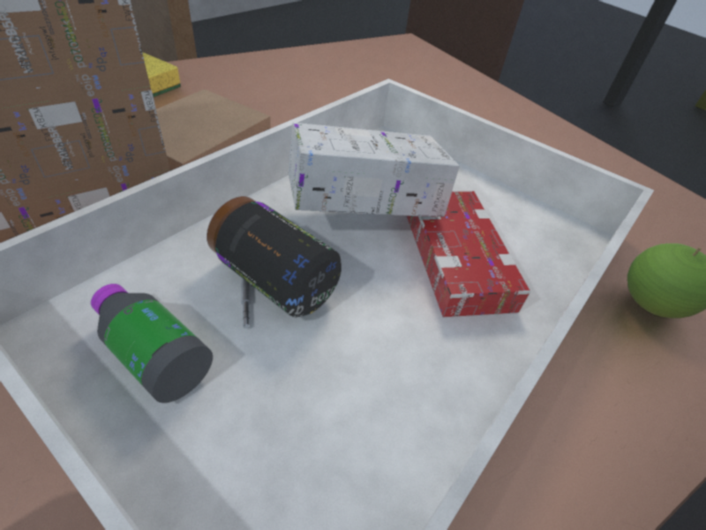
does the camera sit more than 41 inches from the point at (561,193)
no
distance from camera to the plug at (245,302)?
16.9 inches
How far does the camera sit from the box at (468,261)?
18.2 inches
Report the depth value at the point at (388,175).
17.8 inches
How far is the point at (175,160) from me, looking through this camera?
22.6 inches
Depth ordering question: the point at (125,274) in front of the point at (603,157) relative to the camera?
yes
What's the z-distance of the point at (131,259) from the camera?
18.4 inches
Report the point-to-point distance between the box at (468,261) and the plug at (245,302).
9.1 inches
